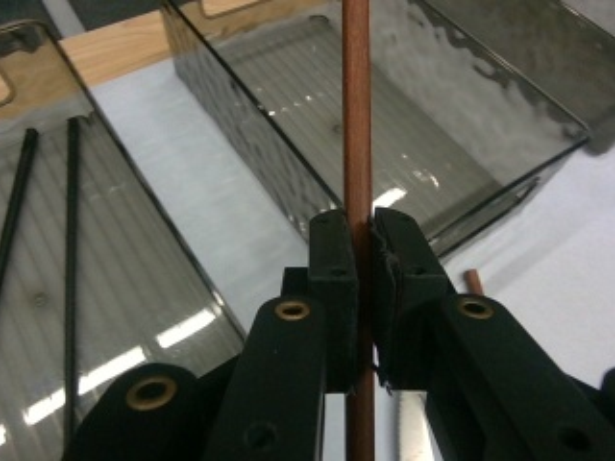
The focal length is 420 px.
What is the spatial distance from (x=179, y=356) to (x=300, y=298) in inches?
7.00

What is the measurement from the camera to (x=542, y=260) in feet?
0.899

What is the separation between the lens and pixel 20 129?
0.960 feet

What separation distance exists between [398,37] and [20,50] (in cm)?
25.8

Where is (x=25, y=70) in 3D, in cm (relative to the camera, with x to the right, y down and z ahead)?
(-17.7, -10.1, 26.7)

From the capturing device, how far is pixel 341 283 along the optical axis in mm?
78

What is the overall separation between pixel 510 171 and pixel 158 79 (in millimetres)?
279

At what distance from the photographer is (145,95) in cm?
32.8

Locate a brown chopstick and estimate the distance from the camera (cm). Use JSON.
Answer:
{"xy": [356, 116], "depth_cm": 10.4}

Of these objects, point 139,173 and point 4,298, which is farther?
point 4,298

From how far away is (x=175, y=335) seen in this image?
0.770ft

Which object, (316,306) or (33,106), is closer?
(316,306)

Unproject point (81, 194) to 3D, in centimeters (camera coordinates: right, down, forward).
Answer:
(-14.8, -2.3, 27.7)

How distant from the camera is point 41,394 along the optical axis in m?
0.216

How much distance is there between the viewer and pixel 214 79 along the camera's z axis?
0.266m

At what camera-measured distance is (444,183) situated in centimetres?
30.0

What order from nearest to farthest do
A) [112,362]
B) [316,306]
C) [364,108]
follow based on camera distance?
[316,306] < [364,108] < [112,362]

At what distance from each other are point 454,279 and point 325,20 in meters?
0.269
